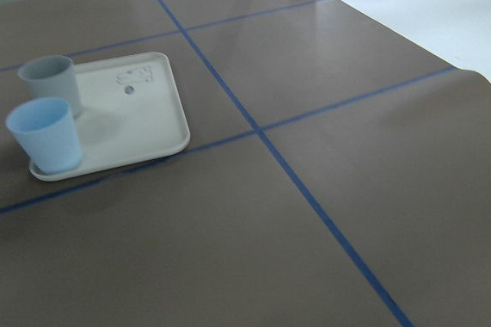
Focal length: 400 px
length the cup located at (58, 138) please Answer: ~0.10 m
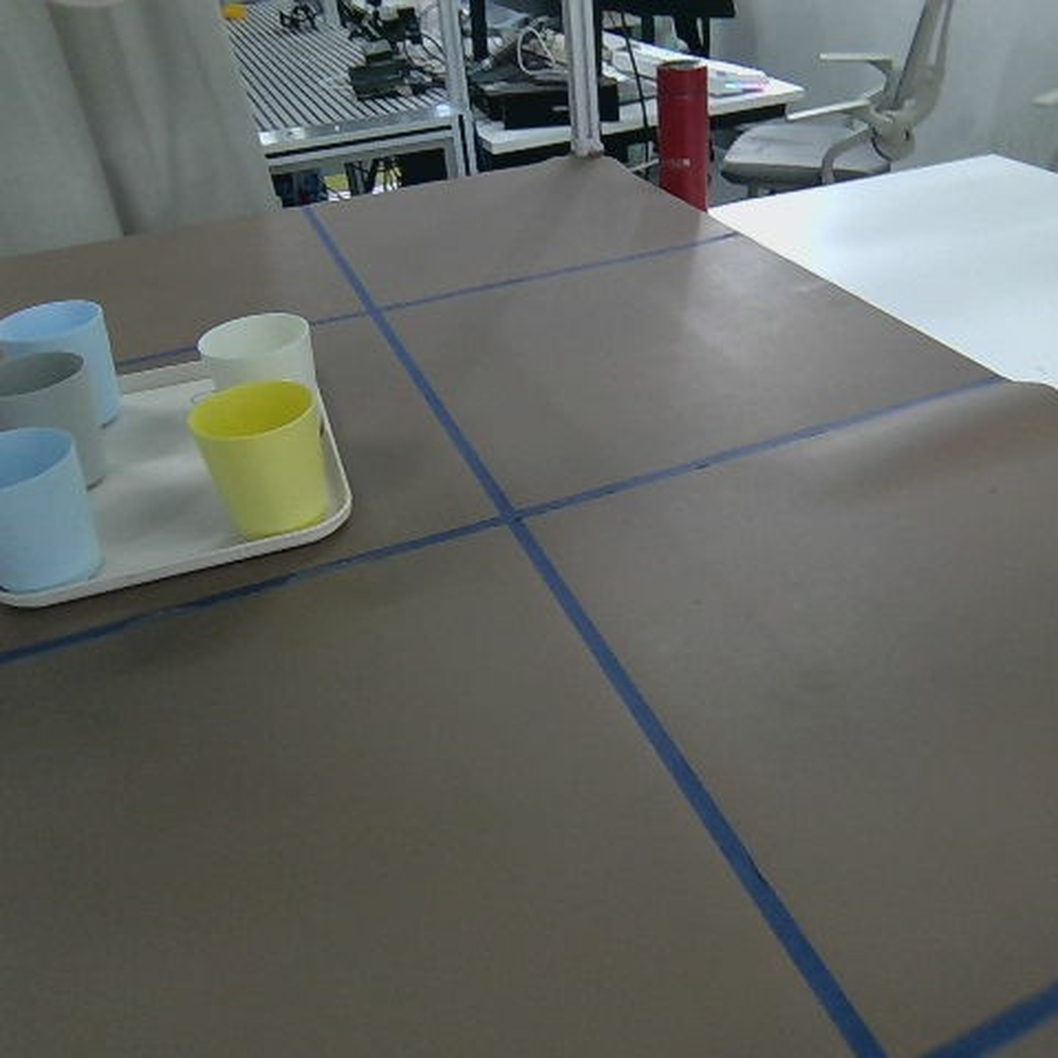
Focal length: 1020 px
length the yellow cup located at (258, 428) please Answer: ~0.10 m
